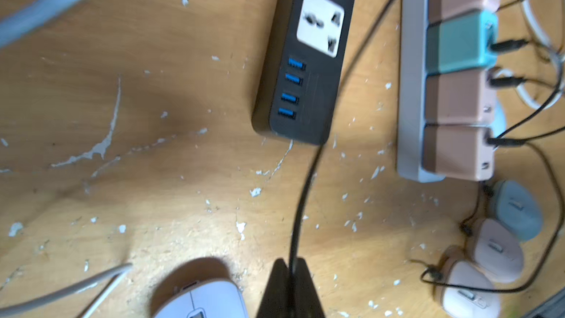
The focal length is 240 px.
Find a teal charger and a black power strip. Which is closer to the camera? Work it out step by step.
Teal charger: pixel (459, 39), depth ≈ 19.9 cm
Black power strip: pixel (301, 71), depth ≈ 16.3 cm
Depths: 16.3 < 19.9
Answer: black power strip
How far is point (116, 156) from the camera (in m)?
0.14
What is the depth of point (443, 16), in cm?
21.1
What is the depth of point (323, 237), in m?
0.21
